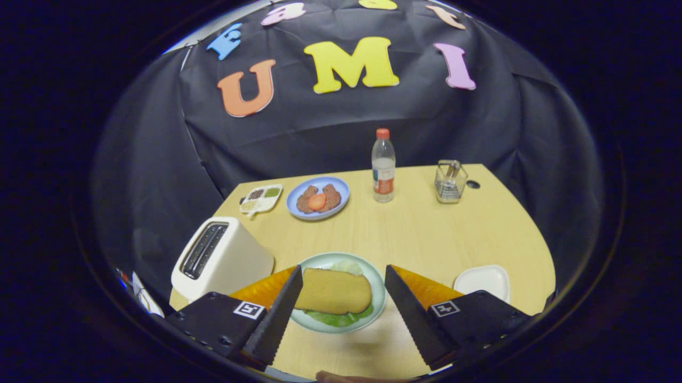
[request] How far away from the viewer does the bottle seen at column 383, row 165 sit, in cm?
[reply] around 42cm
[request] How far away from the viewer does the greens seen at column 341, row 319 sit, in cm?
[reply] around 22cm
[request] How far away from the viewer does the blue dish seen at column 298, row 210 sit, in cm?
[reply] around 50cm
